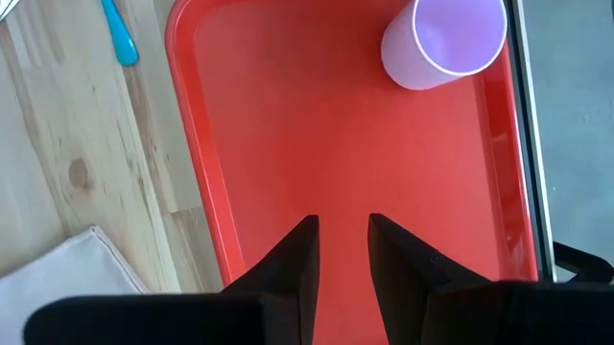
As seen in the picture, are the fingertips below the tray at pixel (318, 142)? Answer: yes
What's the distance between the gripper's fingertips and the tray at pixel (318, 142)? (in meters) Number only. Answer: 0.235
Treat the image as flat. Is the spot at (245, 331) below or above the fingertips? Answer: below
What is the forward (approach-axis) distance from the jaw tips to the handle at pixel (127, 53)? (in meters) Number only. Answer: 0.227
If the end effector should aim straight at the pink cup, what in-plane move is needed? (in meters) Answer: right: 0.122, up: 0.080
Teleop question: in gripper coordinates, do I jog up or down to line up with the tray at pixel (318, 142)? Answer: down
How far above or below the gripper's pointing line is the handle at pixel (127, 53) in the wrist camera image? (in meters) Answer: up: 0.062
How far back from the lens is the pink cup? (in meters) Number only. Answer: 0.315
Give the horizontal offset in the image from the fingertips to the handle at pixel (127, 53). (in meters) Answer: left: 0.195
